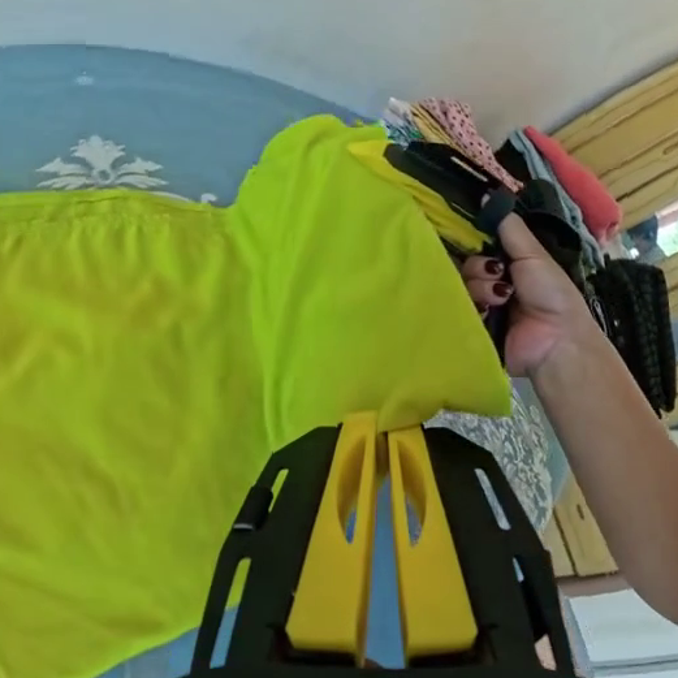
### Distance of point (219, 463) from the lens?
Around 21.1 centimetres.

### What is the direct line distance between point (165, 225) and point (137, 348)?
Around 11.3 centimetres.

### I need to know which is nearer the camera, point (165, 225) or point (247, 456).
Point (247, 456).

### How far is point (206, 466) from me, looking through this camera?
Around 20.6 centimetres.

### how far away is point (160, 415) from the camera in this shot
Around 20.6 centimetres.

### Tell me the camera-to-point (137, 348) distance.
Around 21.7 centimetres.

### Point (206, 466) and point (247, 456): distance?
Around 2.9 centimetres.

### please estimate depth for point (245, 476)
Around 21.7 centimetres.

